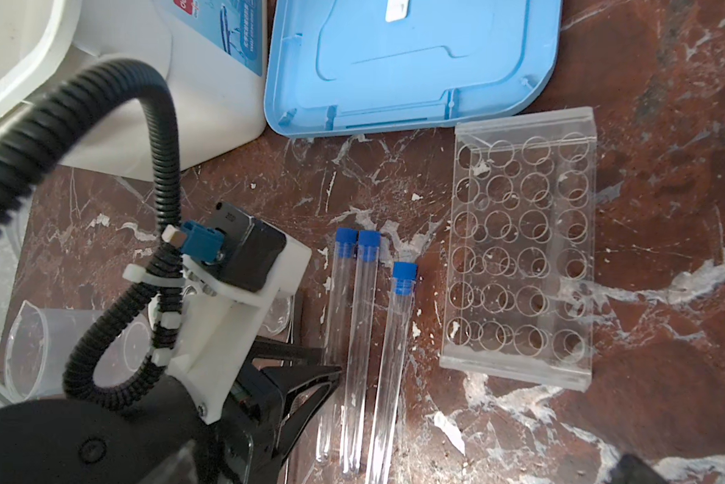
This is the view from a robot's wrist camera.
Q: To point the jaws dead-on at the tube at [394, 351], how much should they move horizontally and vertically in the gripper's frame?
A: 0.1 cm right and 10.7 cm down
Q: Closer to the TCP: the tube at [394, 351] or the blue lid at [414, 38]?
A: the tube
